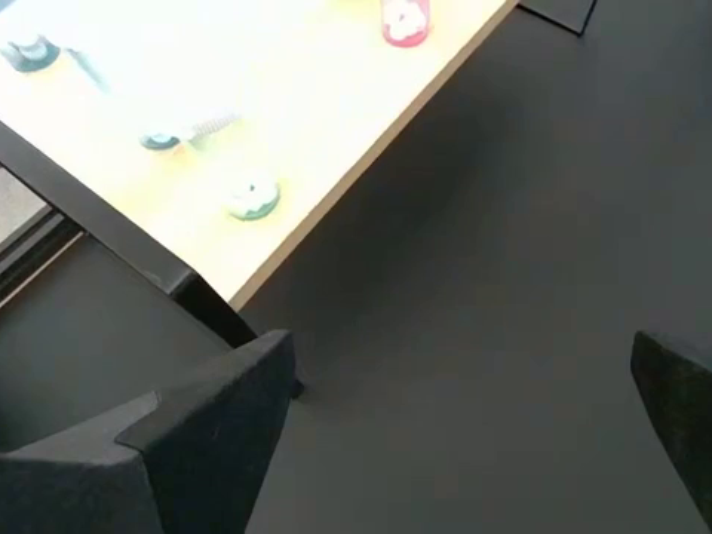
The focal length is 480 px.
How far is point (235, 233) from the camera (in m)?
0.187
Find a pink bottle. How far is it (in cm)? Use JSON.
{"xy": [408, 24], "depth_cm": 22.7}
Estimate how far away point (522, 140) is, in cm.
38.7
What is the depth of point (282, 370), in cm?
9.7
